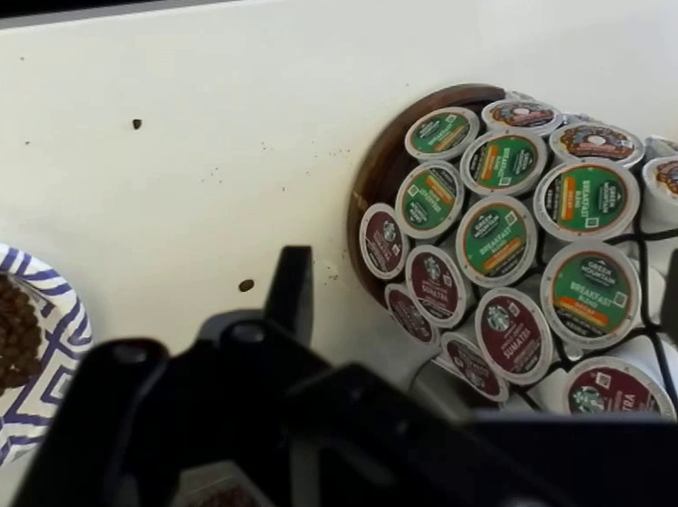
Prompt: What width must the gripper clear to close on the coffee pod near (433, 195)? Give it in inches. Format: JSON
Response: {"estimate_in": 1.8}

